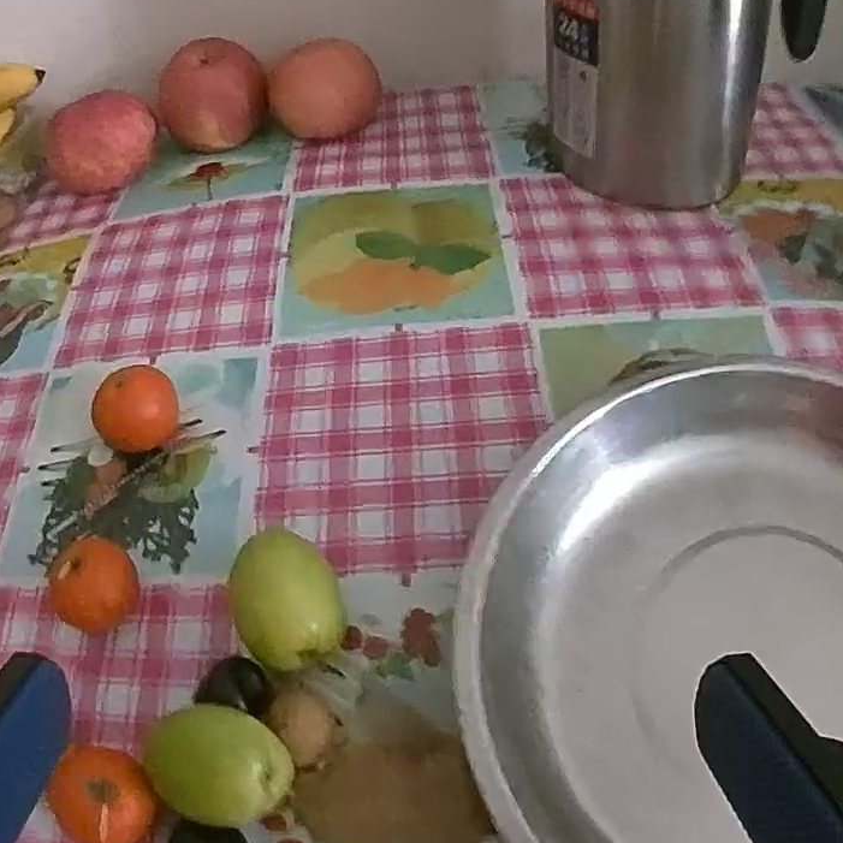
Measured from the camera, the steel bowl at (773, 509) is 268 millimeters away.
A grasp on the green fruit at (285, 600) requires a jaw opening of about 37 millimeters.
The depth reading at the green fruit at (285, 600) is 238 millimeters.
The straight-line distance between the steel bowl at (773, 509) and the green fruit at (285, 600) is 194 millimeters.
